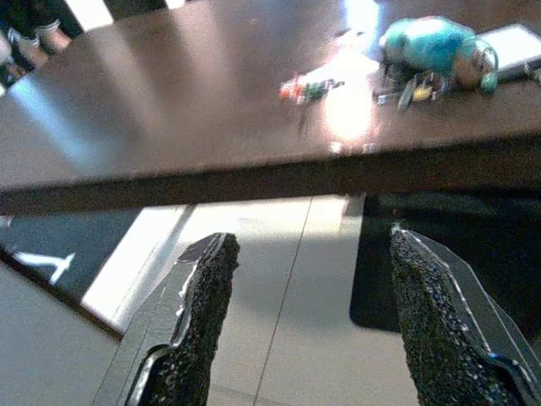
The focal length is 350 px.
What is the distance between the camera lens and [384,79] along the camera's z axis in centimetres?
38.4

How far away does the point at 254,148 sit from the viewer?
1.192 ft

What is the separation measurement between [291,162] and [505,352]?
0.285 metres

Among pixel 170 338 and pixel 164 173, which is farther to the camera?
pixel 164 173

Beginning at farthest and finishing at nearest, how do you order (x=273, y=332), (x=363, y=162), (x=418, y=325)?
(x=273, y=332) > (x=363, y=162) > (x=418, y=325)

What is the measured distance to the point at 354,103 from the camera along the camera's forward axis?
369mm

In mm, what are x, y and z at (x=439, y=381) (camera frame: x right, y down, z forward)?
(35, 39, 74)

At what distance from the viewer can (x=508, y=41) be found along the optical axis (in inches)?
13.65

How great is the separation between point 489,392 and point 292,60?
0.478m

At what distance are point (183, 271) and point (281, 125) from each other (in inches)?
12.42

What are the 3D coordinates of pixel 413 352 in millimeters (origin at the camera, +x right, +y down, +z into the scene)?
(36, 38, 87)

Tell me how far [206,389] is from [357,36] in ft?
1.644

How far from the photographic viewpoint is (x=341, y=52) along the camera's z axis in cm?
45.7

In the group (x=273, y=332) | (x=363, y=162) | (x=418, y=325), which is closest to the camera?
(x=418, y=325)

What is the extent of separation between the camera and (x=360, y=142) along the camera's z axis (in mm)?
322

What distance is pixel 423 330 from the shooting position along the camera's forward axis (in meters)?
0.083

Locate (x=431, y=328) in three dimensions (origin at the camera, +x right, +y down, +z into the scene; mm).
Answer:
(36, 29, 79)

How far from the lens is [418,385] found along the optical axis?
0.083 m

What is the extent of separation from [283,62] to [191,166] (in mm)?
220

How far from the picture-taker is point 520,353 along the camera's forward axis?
64 millimetres

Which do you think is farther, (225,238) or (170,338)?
(225,238)

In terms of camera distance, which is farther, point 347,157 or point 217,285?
point 347,157

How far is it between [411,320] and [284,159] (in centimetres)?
26.1
